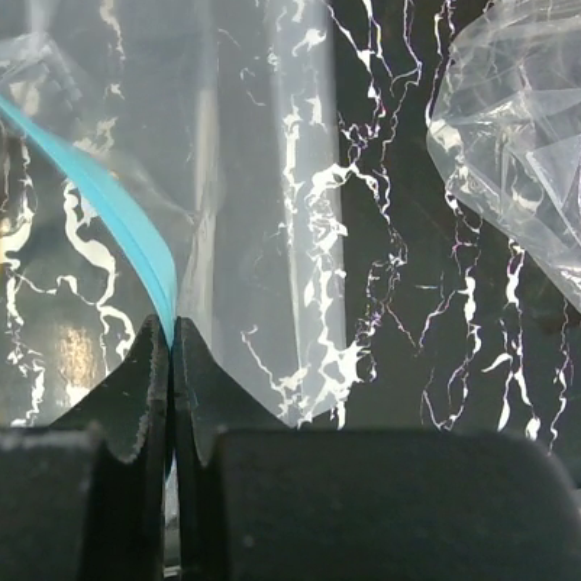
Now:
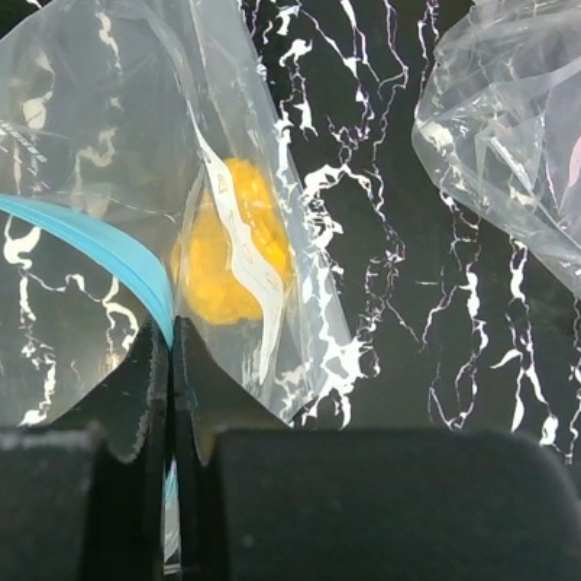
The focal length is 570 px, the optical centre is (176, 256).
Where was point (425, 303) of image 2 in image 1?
[423, 307]
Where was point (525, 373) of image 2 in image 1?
[513, 376]
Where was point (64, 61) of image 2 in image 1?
[61, 41]
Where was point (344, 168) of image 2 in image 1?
[352, 168]
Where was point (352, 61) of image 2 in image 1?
[366, 54]
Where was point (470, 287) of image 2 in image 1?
[467, 291]
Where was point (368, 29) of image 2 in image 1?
[382, 19]
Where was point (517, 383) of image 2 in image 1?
[506, 386]
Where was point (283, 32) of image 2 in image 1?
[297, 19]
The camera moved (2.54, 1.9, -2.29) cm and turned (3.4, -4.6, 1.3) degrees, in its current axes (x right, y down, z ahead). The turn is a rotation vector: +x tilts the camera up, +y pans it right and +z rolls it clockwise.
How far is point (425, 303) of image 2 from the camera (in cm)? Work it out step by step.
In image 1: (423, 307)
Lens distortion: small
Corrected for the turn = (423, 307) rotated by (-3.4, 4.6, -1.3) degrees = (483, 338)
Parallax in x = 483 - 425 = 58 px
Pixels from centre = 483 - 176 = 307 px
Depth = (focal length * move right - pixels from centre * move ahead) / parallax = (570 * 2.54 - 307 * (-2.29)) / 58 = (1447.8 - (-703.03)) / 58 = 2150.83 / 58 = 37.1 cm
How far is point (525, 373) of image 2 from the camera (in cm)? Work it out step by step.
In image 1: (513, 376)
Lens distortion: small
Corrected for the turn = (513, 376) rotated by (-3.4, 4.6, -1.3) degrees = (587, 411)
Parallax in x = 587 - 525 = 62 px
Pixels from centre = 587 - 176 = 411 px
Depth = (focal length * move right - pixels from centre * move ahead) / parallax = (570 * 2.54 - 411 * (-2.29)) / 62 = (1447.8 - (-941.19)) / 62 = 2388.99 / 62 = 38.5 cm
